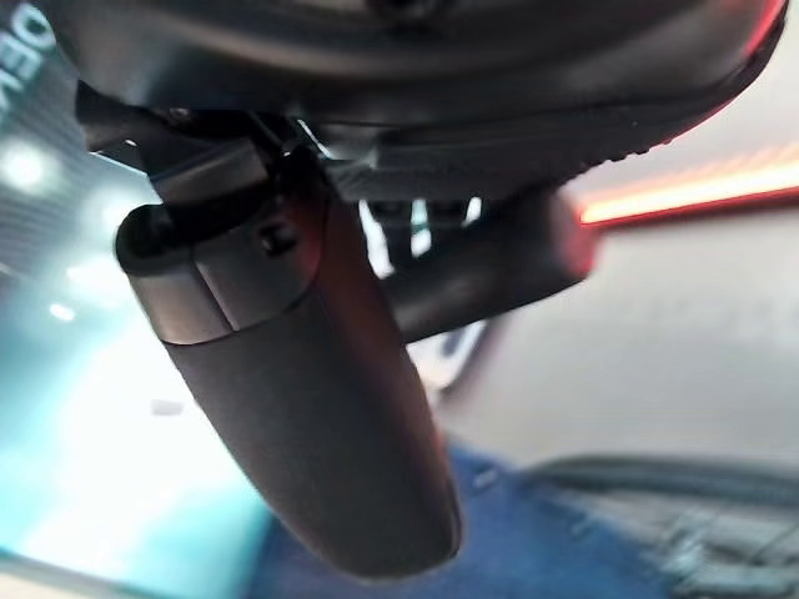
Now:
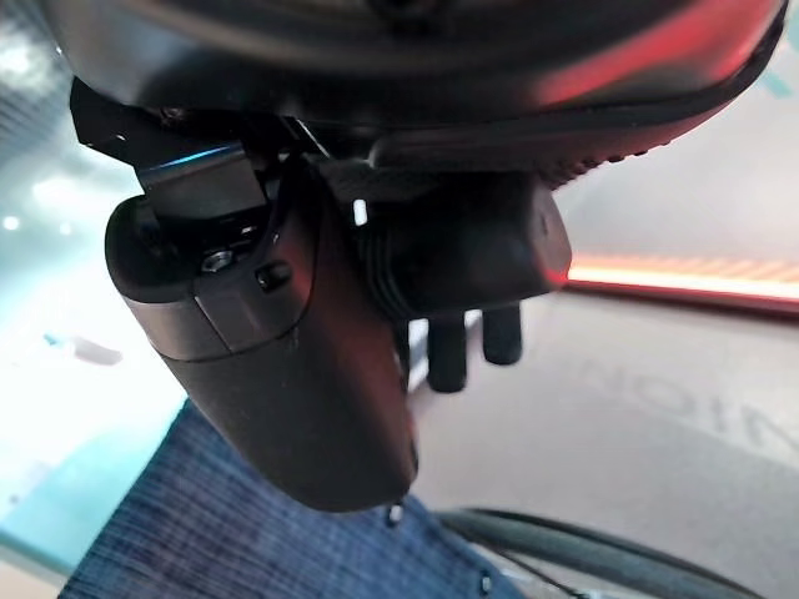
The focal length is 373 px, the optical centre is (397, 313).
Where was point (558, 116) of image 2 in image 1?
on the gripper
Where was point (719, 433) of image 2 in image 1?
[771, 334]
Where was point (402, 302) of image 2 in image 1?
moved
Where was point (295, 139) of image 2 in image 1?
on the gripper
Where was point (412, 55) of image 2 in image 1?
on the gripper
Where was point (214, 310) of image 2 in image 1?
on the gripper
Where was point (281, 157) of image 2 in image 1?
on the gripper
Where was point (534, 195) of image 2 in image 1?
on the gripper
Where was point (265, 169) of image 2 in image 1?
on the gripper
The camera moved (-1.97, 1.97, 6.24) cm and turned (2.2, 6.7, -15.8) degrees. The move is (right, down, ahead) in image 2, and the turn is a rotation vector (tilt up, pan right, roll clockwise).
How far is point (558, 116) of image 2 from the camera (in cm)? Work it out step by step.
Match in image 1: it moves with the camera, so can't triangulate
Depth by eye ≈ 5.0 cm
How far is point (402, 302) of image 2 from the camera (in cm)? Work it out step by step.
Match in image 1: it moved, so can't triangulate
Depth by eye ≈ 7.3 cm
